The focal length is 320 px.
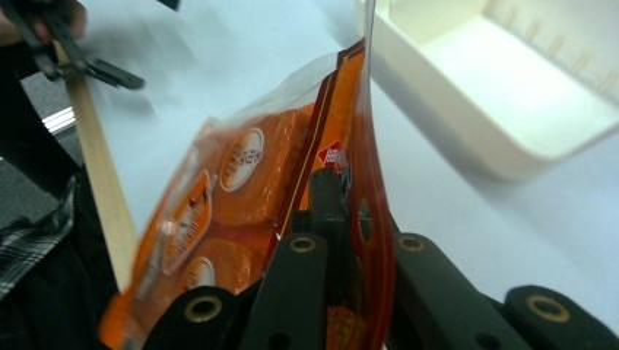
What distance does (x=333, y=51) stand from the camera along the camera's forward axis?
317 millimetres

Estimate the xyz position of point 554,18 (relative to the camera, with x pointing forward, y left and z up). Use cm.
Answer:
(26.6, -20.7, 13.2)

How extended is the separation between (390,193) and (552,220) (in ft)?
0.367

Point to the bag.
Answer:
(241, 175)

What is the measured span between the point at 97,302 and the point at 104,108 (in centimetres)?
18.9

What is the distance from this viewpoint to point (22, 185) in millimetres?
1038

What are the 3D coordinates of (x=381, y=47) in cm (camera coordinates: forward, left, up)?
(28.3, -6.5, 11.4)

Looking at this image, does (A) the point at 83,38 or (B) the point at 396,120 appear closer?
(B) the point at 396,120

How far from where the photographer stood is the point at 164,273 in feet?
0.729

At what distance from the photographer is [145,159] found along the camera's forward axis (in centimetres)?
28.4

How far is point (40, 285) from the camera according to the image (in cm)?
29.2

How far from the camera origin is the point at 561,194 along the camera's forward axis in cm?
22.7

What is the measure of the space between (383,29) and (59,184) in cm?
53.0

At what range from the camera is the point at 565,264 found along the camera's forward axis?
20.8cm

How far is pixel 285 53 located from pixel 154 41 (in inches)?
6.08

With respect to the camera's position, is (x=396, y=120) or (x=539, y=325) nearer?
(x=539, y=325)

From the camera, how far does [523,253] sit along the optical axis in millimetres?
213

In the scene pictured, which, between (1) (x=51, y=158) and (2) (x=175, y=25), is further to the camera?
(1) (x=51, y=158)
